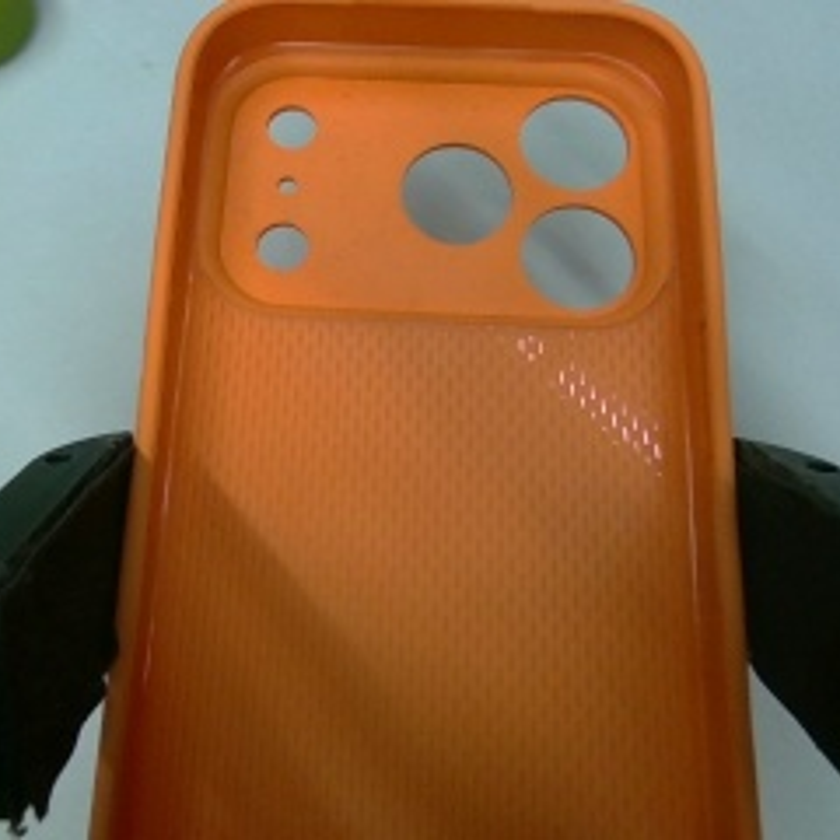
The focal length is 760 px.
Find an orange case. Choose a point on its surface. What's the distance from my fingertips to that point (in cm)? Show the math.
Where the fingertips would meet: at (409, 464), depth ~ 11.2 cm
Orange case: at (428, 621), depth ~ 8.4 cm
Forward = object depth - fingertip depth = 8.4 - 11.2 = -2.8 cm
Right of the fingertips ~ 0.0 cm
Down from the fingertips ~ 1.6 cm
Distance = sqrt(forward**2 + right**2 + down**2) = sqrt((-2.8)**2 + 0.0**2 + 1.6**2) = 3.2 cm
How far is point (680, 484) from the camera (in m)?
0.088
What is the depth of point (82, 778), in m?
0.121
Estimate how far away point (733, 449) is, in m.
0.085
